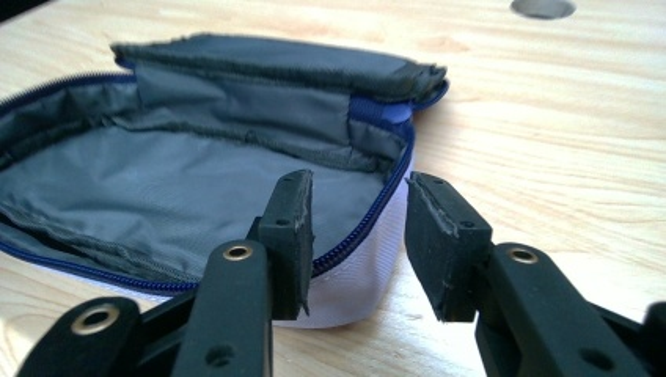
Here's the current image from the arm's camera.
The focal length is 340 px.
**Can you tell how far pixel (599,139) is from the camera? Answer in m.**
That's 0.188 metres.

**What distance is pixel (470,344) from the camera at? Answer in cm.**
Pixel (470,344) sits about 12.6 centimetres away.

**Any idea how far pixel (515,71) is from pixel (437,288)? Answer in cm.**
Approximately 21.6 centimetres.

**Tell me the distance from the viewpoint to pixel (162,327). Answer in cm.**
Somewhere near 6.3 centimetres.

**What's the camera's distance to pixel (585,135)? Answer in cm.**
Roughly 19.1 centimetres from the viewpoint.

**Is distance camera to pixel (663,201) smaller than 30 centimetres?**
yes

